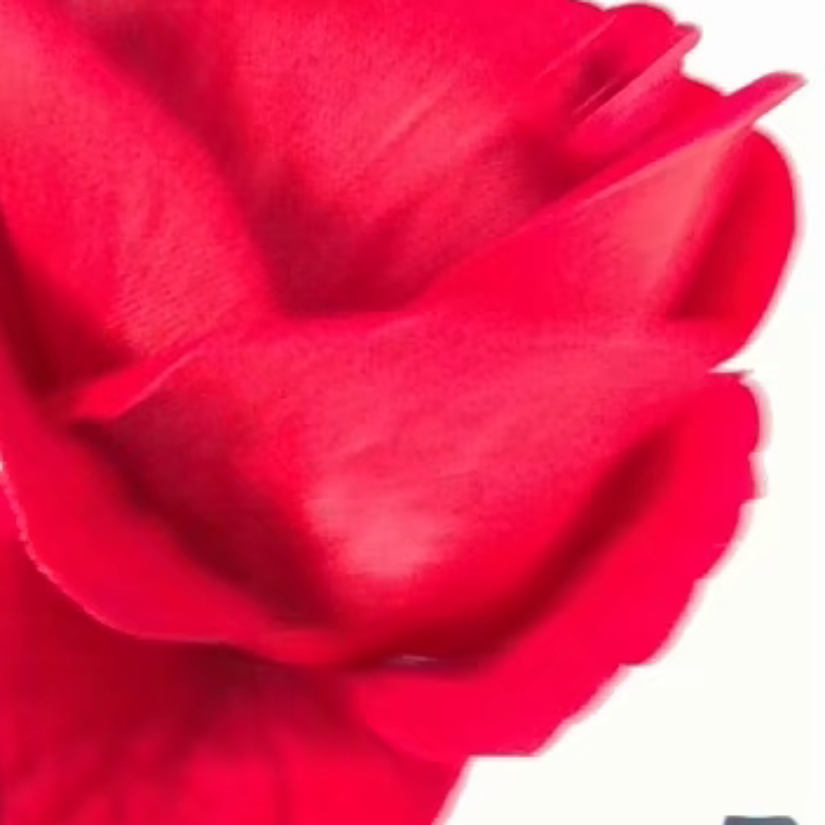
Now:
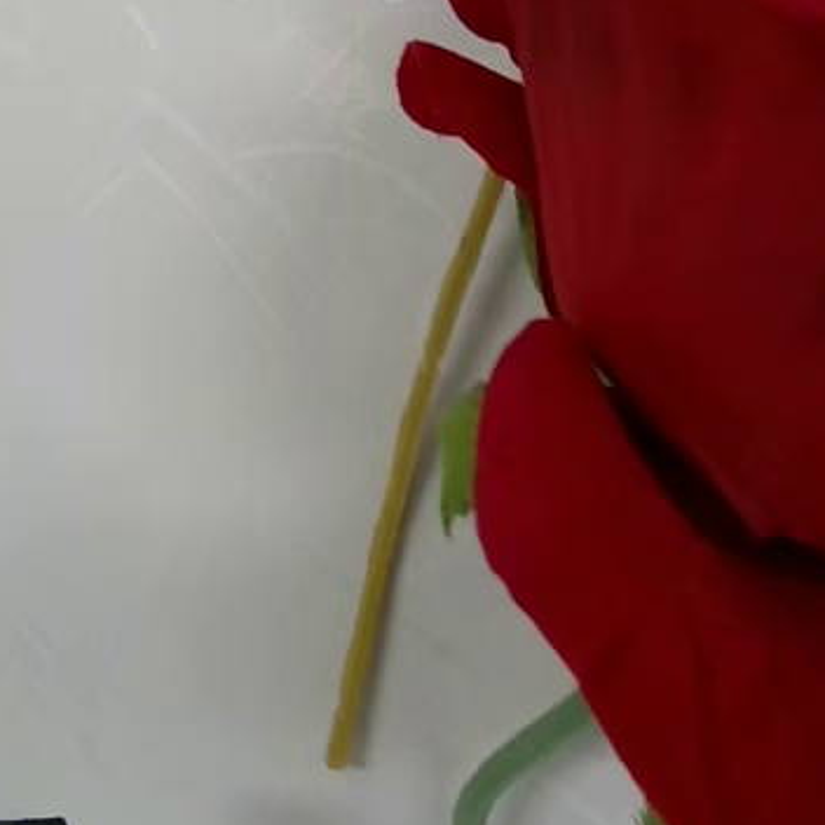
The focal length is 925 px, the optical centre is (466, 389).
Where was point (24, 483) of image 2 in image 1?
out of view
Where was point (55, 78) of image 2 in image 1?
out of view
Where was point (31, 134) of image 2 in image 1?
out of view
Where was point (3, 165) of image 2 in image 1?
out of view
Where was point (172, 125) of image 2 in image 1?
out of view
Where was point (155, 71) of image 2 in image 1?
out of view
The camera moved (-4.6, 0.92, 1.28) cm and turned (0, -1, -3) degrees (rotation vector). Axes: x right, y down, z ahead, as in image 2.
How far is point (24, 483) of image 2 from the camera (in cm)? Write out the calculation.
In image 1: out of view, so can't triangulate
Depth ~ 12.9 cm
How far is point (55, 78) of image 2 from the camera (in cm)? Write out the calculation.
In image 1: out of view, so can't triangulate
Depth ~ 11.9 cm
